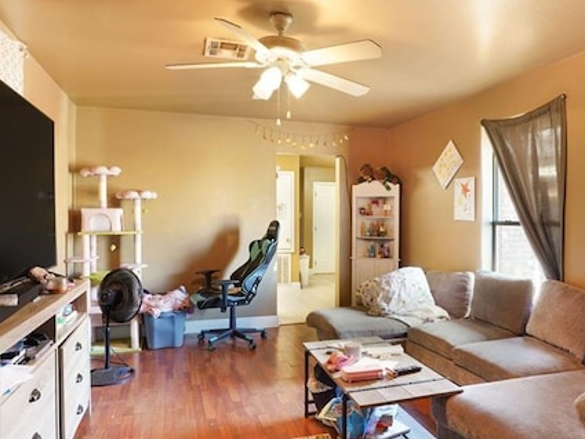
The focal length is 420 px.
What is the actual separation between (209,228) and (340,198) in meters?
1.64

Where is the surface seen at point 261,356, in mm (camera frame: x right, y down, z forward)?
(-275, 1277, 3930)

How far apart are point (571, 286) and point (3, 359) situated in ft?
10.5

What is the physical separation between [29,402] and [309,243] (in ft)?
22.0

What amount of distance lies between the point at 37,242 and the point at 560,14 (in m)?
3.10

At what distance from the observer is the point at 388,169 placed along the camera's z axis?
5.31 metres

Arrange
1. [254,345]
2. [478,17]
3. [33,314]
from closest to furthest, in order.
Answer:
[33,314] → [478,17] → [254,345]

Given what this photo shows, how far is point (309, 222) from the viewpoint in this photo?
8229 millimetres

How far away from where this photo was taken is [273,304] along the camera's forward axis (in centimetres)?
500

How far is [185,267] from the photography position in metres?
4.78

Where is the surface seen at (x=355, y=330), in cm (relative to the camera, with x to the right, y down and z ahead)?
(51, 89, 331)

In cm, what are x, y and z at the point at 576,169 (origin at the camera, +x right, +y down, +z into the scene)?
(200, -35, 277)

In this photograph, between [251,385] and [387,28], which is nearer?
[387,28]

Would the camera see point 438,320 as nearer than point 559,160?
No

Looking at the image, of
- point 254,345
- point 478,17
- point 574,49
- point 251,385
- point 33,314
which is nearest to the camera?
point 33,314

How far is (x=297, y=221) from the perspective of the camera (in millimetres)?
7704

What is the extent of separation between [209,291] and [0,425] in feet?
9.38

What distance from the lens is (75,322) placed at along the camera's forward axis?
2587 millimetres

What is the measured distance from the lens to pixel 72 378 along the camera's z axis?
2.43m

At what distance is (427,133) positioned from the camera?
14.9 ft

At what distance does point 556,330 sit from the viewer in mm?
2559

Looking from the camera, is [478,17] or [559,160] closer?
[478,17]

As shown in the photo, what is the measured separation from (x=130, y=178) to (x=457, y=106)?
3.47 metres
